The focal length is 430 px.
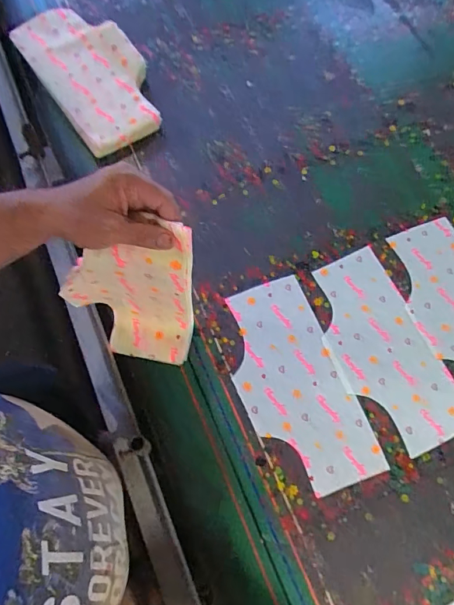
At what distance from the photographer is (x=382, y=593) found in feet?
1.77

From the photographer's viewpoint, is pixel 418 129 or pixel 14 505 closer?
pixel 14 505

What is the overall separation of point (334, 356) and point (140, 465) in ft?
1.03

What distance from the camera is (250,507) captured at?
56.9 centimetres

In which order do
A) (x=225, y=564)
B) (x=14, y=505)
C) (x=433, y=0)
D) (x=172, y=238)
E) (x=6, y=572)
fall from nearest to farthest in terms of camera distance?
1. (x=6, y=572)
2. (x=14, y=505)
3. (x=172, y=238)
4. (x=225, y=564)
5. (x=433, y=0)

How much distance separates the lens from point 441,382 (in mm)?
641

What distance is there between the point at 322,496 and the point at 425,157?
608 millimetres

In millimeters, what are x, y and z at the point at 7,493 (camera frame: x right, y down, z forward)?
(-163, 142, 319)

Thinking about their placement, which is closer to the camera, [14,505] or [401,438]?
[14,505]

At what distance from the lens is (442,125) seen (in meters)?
0.80

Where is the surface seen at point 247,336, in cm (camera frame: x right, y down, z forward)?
(3.1, 5.1, 64.9)

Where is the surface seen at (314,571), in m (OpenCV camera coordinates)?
(0.110, 0.340, 0.543)

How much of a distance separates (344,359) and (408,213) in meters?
0.29

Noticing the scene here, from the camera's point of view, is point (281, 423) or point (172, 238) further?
point (281, 423)

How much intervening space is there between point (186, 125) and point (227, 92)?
0.10 metres

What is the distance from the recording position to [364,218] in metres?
0.73

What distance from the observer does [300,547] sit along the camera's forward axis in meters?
0.55

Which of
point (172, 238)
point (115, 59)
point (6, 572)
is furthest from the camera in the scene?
point (115, 59)

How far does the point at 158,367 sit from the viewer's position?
2.057 feet

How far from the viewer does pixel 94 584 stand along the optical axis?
0.38 meters

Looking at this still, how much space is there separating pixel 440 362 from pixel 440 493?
0.18m

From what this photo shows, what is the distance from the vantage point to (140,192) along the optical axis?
0.41m

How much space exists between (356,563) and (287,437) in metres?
0.17
